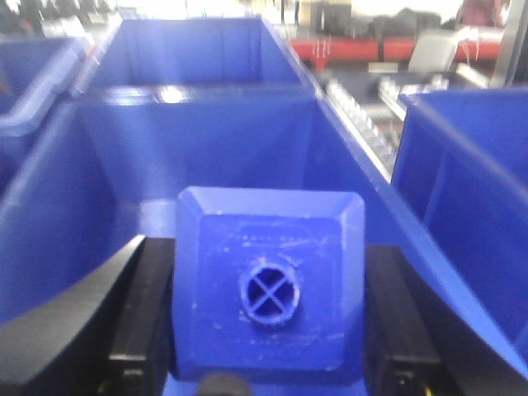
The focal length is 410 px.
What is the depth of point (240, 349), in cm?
9.3
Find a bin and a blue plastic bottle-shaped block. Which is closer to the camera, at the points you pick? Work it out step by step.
Bin: pixel (34, 59), depth ≈ 72.4 cm
Blue plastic bottle-shaped block: pixel (268, 305), depth ≈ 9.1 cm
Depths: 9.1 < 72.4
Closer to the camera: blue plastic bottle-shaped block
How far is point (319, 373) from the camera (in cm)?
9.4
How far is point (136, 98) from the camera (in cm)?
55.2
